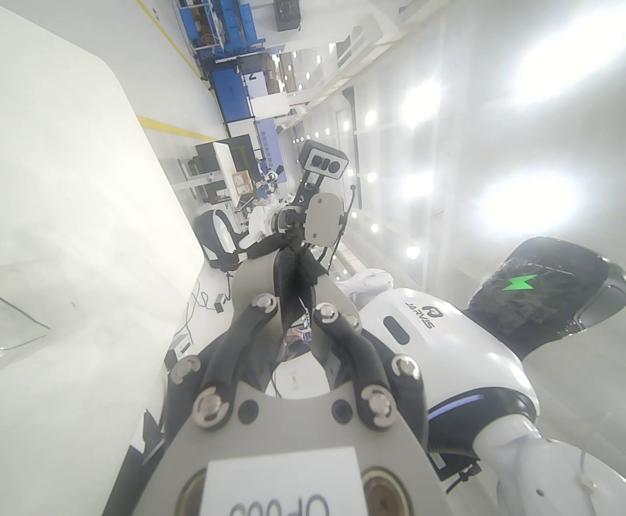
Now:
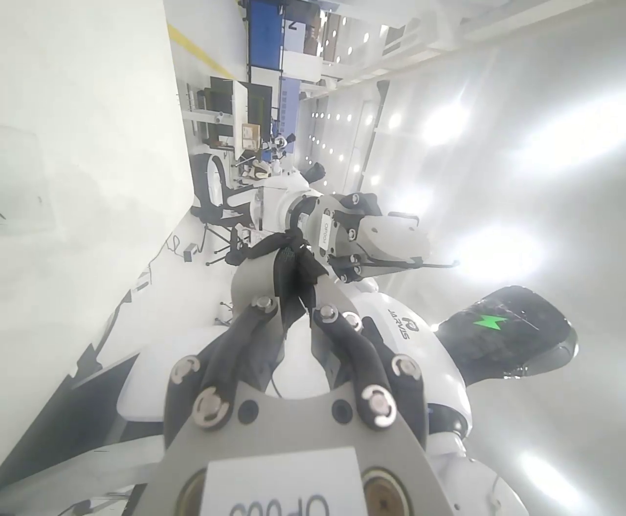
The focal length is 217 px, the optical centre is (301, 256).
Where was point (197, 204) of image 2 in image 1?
[214, 257]
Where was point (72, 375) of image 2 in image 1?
[139, 449]
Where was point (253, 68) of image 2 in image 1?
[229, 124]
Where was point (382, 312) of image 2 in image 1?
[399, 307]
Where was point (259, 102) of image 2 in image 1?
[241, 150]
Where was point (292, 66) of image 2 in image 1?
[262, 109]
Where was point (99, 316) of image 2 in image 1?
[144, 387]
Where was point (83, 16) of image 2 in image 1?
[77, 152]
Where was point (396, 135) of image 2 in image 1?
[377, 129]
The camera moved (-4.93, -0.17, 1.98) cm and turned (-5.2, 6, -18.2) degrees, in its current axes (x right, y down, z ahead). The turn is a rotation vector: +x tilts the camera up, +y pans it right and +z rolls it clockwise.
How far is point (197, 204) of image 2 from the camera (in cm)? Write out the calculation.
Match in image 1: (214, 257)
Lens distortion: small
With the camera's turn undone = (214, 257) rotated by (5.2, -6, 18.2) degrees = (193, 205)
Parallax in x = 193 - 197 = -4 px, too small to triangulate
Depth ~ 246.8 cm
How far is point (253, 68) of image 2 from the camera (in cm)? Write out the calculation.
Match in image 1: (229, 124)
Lens distortion: small
With the camera's turn undone = (229, 124) rotated by (5.2, -6, 18.2) degrees = (251, 69)
Parallax in x = 251 - 253 = -2 px, too small to triangulate
Depth ~ 488.9 cm
